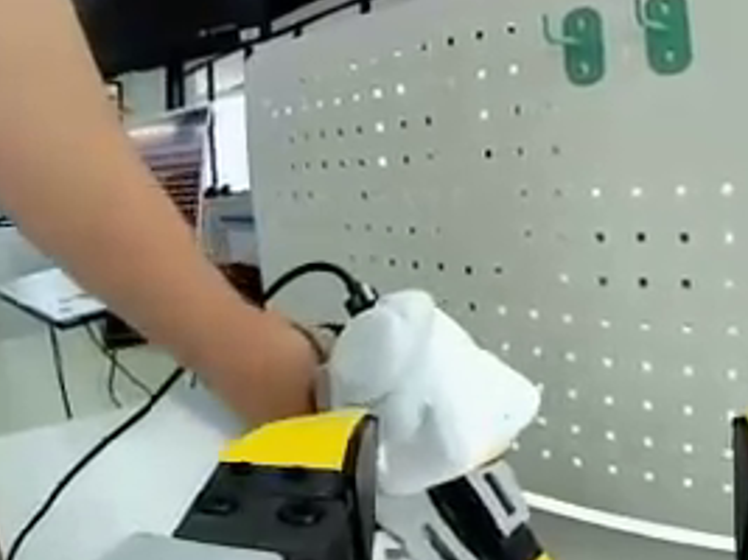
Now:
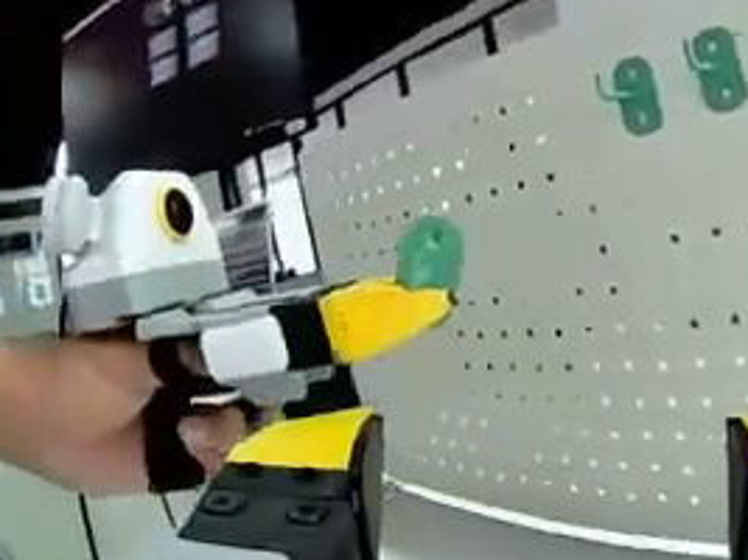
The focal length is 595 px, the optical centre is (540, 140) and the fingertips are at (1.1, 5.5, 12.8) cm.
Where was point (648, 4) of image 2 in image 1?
out of view
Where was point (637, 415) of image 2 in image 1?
[532, 365]
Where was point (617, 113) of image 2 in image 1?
[561, 58]
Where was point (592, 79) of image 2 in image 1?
[540, 20]
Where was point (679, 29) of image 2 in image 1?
out of view
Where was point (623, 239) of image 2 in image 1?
[545, 185]
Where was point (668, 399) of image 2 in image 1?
[567, 353]
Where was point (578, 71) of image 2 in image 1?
[529, 11]
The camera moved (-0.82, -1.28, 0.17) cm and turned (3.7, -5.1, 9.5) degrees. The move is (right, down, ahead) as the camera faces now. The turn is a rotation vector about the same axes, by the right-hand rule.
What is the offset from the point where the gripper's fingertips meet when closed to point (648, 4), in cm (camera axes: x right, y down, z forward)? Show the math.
Same point in image 1: out of view, so can't triangulate
Depth ≈ 32.8 cm
Right of the camera ≈ 6.2 cm
Down from the camera ≈ -7.8 cm
From the fingertips = (right, down, depth) − fingertips = (6.2, -7.8, 32.8) − (1.1, 5.5, 12.8) = (5.1, -13.3, 20.0) cm
Is that point where the fingertips would close? no
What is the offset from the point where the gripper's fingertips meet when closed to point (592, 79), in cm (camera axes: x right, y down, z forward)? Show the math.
Same point in image 1: (540, 20)
Lens distortion: too large to triangulate
Depth ≈ 35.6 cm
Right of the camera = (x − centre x) × depth / focal length = (592 − 540) × 35.6 / 595 = 3.1 cm
Down from the camera = (y − centre y) × depth / focal length = (79 − 140) × 35.6 / 595 = -3.6 cm
From the fingertips = (right, down, depth) − fingertips = (3.1, -3.6, 35.6) − (1.1, 5.5, 12.8) = (2.0, -9.1, 22.8) cm
Is that point where the fingertips would close? no
